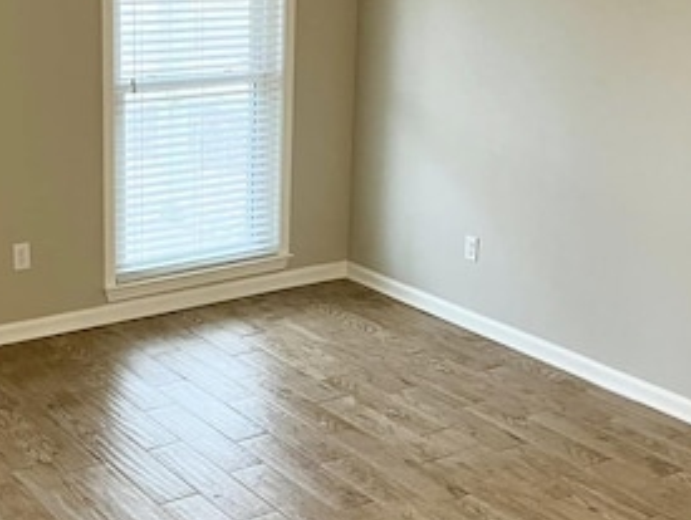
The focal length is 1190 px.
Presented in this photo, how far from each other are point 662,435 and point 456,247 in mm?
1312

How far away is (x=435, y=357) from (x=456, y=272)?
517 millimetres

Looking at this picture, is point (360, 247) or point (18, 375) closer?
point (18, 375)

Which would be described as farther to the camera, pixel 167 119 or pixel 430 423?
pixel 167 119

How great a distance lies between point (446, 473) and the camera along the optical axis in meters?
3.94

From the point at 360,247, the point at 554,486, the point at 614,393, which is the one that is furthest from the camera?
the point at 360,247

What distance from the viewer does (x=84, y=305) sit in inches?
198

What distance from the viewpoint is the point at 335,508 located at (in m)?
3.68

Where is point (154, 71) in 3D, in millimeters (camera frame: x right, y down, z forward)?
(-808, -798, 4964)

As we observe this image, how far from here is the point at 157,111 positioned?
5.03 metres

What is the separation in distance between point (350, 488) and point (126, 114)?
6.46 feet

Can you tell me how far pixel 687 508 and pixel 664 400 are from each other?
75 centimetres

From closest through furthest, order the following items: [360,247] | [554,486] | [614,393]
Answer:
[554,486], [614,393], [360,247]

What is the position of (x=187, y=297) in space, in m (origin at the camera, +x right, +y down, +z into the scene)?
(-0.71, 0.17, 5.35)

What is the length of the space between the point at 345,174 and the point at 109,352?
5.08 feet

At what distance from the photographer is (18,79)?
15.0 feet

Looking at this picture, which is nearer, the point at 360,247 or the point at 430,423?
the point at 430,423

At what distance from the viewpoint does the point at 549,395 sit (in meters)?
4.59

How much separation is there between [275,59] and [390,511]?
2385 mm

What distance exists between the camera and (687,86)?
421cm

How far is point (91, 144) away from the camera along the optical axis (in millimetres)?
4848

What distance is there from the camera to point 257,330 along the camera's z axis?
16.8 feet

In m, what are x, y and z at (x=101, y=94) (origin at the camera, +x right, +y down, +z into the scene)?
(-1.00, -0.68, 4.81)
